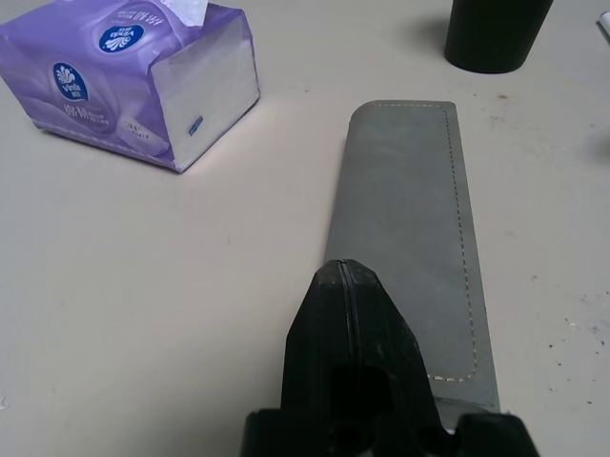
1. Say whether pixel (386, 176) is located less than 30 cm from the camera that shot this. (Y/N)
Y
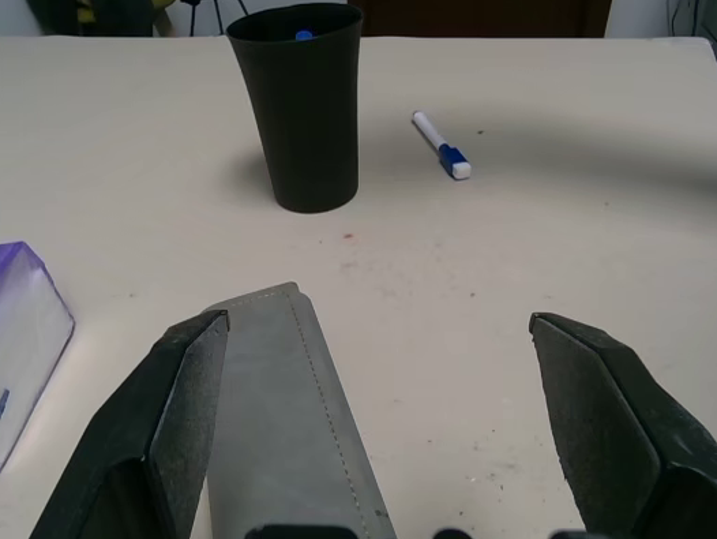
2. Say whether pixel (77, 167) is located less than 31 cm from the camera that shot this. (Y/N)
N
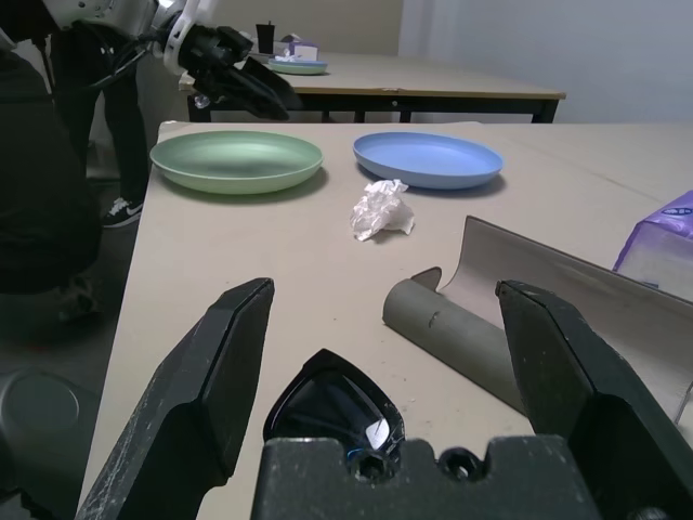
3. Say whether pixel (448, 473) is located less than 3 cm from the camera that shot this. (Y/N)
N
